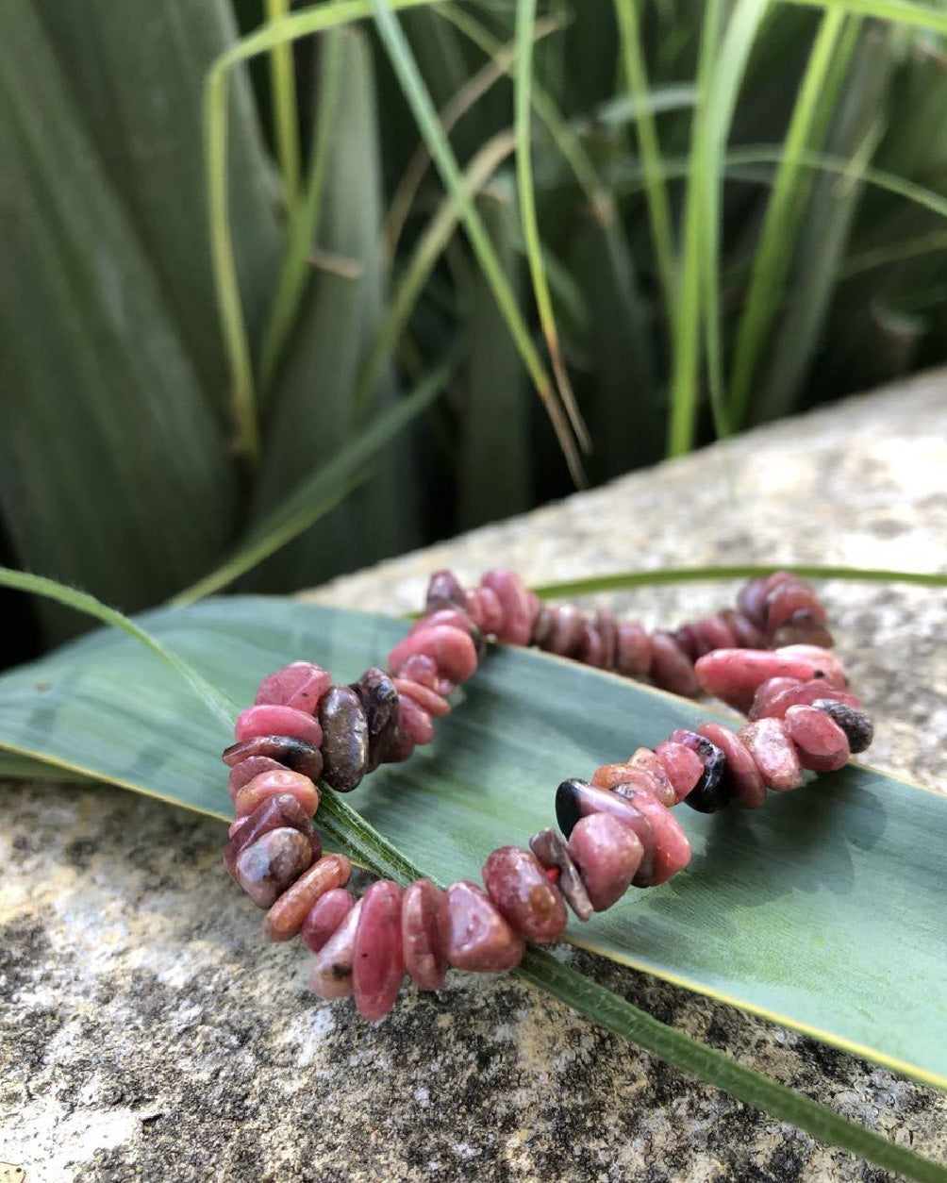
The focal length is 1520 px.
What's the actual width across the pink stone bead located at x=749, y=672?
0.7 cm
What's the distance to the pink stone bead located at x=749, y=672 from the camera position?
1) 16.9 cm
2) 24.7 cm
1
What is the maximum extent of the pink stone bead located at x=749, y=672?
1.5 cm
